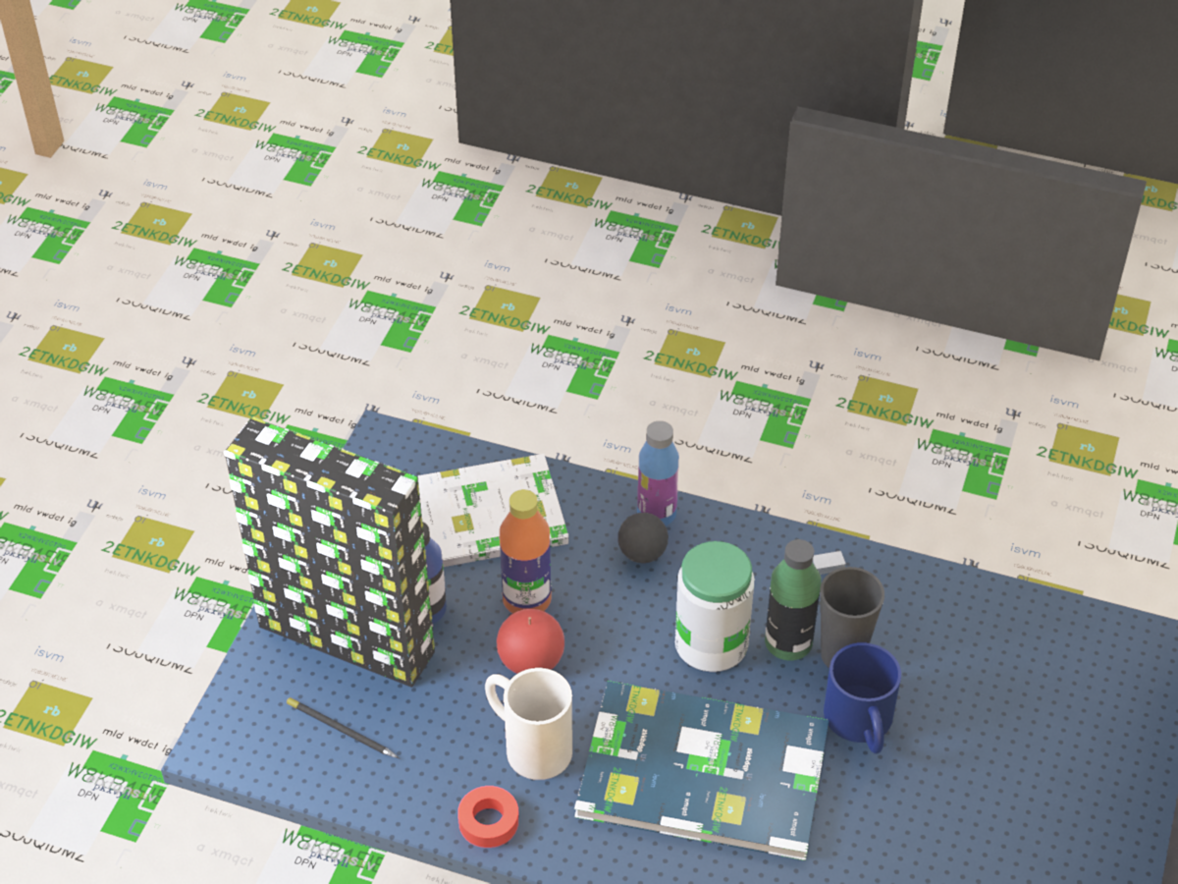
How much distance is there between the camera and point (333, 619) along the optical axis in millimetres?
2187

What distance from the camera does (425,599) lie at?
216.4cm

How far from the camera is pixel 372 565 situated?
6.822ft

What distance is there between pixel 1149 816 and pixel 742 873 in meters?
0.422

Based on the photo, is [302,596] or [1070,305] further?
[1070,305]

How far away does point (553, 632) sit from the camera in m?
2.192

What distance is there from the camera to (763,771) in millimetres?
2126

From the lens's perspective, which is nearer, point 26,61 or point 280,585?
point 280,585

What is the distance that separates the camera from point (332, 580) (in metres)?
2.134

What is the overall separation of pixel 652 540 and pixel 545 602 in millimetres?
137

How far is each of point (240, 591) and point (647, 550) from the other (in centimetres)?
101.8

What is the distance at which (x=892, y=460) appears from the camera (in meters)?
3.291

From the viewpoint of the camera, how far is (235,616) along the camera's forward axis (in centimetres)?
308.6

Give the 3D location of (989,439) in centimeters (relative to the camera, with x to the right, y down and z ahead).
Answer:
(64.1, -0.4, 332.1)

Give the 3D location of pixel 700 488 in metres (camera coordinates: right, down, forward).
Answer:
(0.175, 0.073, 3.252)

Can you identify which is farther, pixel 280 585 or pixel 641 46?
pixel 641 46

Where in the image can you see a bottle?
[793,603]

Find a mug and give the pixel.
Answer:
[533,704]

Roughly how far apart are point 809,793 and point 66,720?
1.294 m
